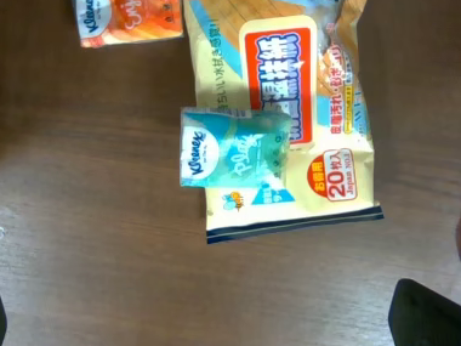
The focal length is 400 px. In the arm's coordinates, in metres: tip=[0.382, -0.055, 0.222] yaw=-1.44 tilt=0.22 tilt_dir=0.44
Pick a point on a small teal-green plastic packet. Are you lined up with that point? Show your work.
Small teal-green plastic packet: at (235, 141)
Spot straight below the gripper: (215, 152)
Gap right in the picture ≈ 0.013 m
Gap up in the picture ≈ 0.007 m
Picture right, in the arm's axes = (cos(yaw), sin(yaw)) = (cos(-1.44), sin(-1.44)) = (0.130, -0.991)
Picture up, in the arm's axes = (-sin(yaw), cos(yaw)) = (0.991, 0.130)
Move = gap right × picture right + gap up × picture up = 0.013 × (0.130, -0.991) + 0.007 × (0.991, 0.130) = (0.009, -0.012) m
Goal = tip + move = (0.382, -0.055) + (0.009, -0.012) = (0.391, -0.067) m
Distance to move = √(0.009² + (-0.012)²) = 0.015 m
Lined up (within 0.02 m)? 0.015 < 0.02, so yes
